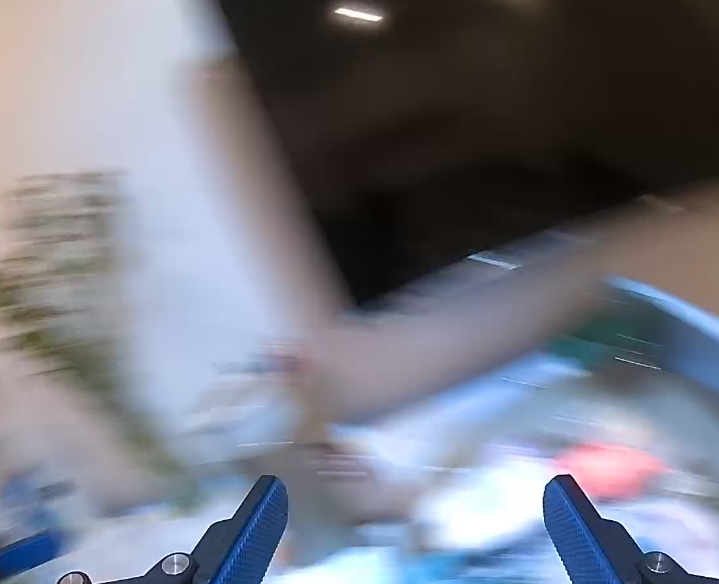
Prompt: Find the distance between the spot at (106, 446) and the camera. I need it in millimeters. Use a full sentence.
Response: Seen from the camera, the spot at (106, 446) lies at a depth of 606 mm.

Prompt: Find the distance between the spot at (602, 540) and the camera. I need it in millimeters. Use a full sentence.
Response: Seen from the camera, the spot at (602, 540) lies at a depth of 62 mm.

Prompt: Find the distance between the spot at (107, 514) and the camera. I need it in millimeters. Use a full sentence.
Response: Seen from the camera, the spot at (107, 514) lies at a depth of 642 mm.

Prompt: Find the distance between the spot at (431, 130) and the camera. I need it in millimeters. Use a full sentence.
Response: Seen from the camera, the spot at (431, 130) lies at a depth of 382 mm.

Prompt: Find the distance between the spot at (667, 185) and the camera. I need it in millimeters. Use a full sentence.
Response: Seen from the camera, the spot at (667, 185) lies at a depth of 371 mm.

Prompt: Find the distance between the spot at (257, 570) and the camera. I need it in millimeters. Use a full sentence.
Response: Seen from the camera, the spot at (257, 570) lies at a depth of 78 mm.

